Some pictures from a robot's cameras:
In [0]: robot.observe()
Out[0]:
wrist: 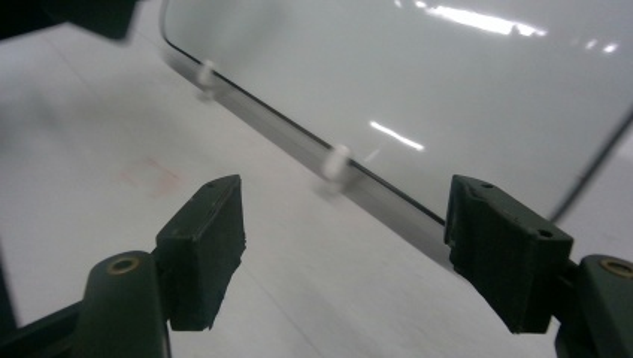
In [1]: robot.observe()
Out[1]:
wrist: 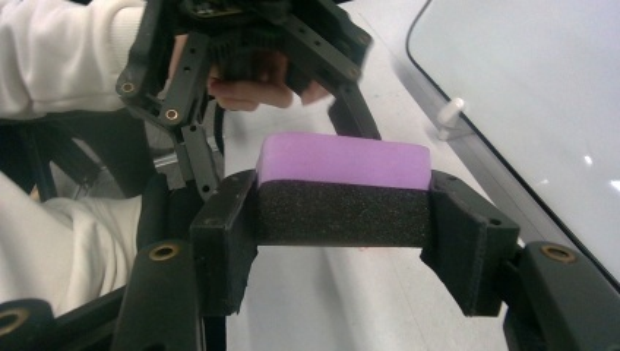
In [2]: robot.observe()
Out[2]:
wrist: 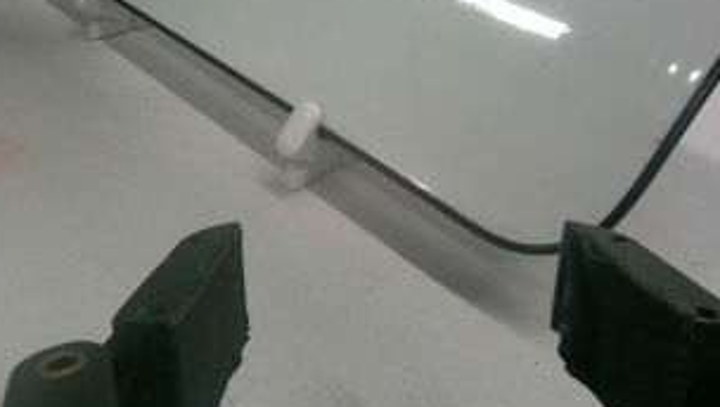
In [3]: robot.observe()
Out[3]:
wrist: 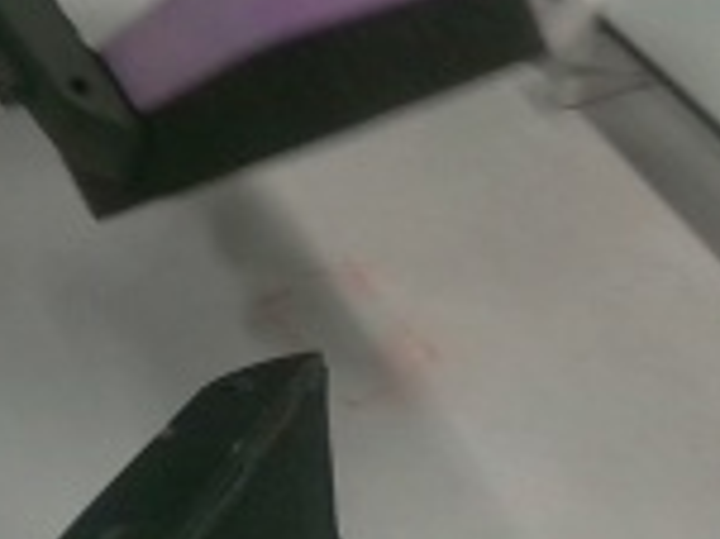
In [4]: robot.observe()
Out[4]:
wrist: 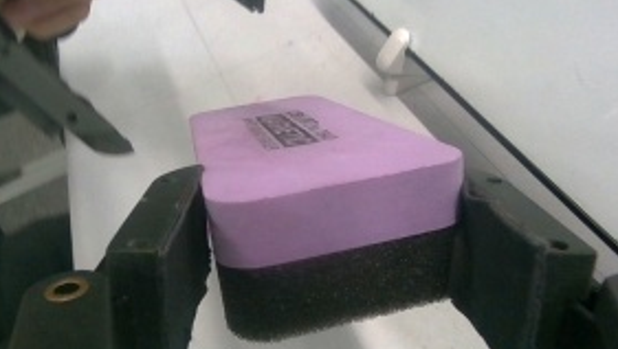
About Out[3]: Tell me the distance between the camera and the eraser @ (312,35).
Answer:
About 15.9cm
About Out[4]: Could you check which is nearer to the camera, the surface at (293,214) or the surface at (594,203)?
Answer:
The surface at (293,214)
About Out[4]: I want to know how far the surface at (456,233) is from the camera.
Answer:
About 9.0cm
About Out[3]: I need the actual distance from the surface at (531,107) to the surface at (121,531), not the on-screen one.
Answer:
About 24.8cm
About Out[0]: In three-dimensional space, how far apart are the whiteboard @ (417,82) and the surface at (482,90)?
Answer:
About 3.4cm
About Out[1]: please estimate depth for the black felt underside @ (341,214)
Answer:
About 8.7cm
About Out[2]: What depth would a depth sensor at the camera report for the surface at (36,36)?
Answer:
About 28.8cm
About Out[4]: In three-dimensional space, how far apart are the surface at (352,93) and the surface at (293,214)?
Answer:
About 20.1cm
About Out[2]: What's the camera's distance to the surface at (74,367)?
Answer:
About 6.4cm
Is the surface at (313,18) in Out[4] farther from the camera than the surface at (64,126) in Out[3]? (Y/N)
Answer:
Y
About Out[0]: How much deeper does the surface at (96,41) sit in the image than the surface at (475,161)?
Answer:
About 25.2cm
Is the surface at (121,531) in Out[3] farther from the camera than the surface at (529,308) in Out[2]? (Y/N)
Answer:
N
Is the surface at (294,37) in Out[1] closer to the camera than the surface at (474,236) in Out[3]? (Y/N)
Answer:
Y
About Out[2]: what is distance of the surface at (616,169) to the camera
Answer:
About 15.3cm
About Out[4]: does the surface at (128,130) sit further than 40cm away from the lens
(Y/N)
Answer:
N
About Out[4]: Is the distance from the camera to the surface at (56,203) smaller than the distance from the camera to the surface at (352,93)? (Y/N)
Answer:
N
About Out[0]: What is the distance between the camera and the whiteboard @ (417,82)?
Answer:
About 18.0cm
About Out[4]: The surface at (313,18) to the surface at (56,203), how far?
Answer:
About 113.8cm
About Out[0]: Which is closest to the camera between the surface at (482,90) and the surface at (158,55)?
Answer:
The surface at (482,90)
